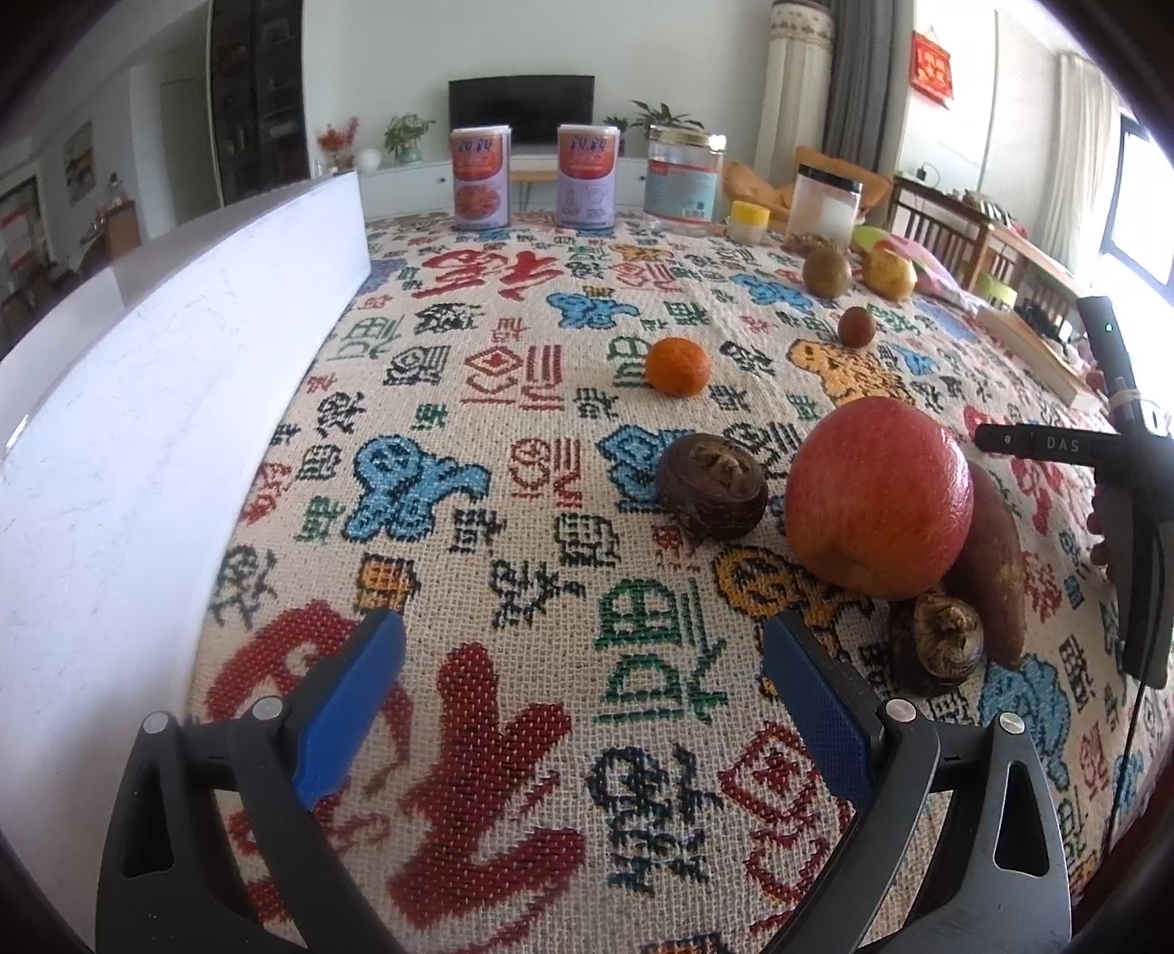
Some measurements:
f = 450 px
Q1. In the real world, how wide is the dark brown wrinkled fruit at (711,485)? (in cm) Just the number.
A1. 3.9

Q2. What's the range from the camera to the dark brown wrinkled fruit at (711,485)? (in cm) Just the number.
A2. 14.5

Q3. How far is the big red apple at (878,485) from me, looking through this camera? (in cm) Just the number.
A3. 10.1

